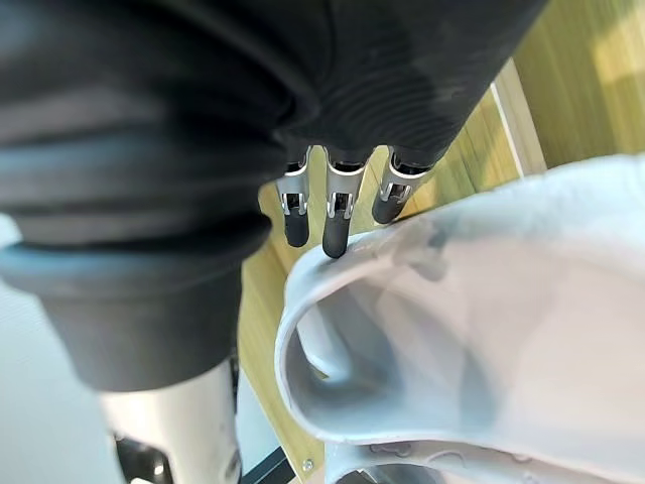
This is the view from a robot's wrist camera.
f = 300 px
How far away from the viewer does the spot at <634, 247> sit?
10.5 centimetres
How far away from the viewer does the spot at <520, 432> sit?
14.7 centimetres
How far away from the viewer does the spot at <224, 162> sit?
4.5 centimetres
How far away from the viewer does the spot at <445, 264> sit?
14.2 centimetres
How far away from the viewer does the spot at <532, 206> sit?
12.0 centimetres
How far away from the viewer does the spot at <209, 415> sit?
6.2 centimetres
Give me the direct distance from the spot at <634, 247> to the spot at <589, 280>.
1.8 centimetres
